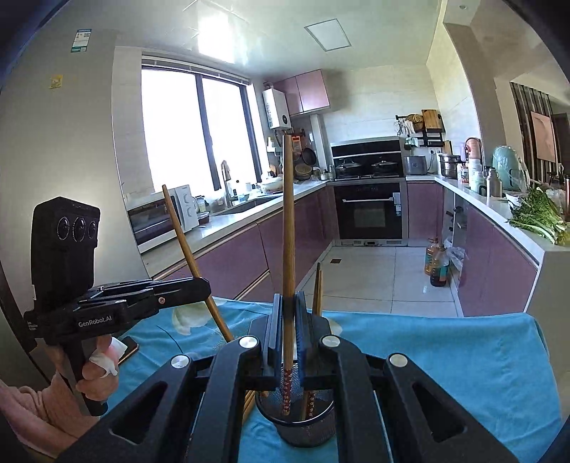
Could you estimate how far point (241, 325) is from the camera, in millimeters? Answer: 428 mm
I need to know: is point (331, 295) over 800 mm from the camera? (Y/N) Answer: Y
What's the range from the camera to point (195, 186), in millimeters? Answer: 1667 mm
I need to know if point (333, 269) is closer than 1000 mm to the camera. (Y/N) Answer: N
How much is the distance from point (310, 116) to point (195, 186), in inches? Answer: 73.6 in
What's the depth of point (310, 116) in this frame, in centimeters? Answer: 255.9 cm
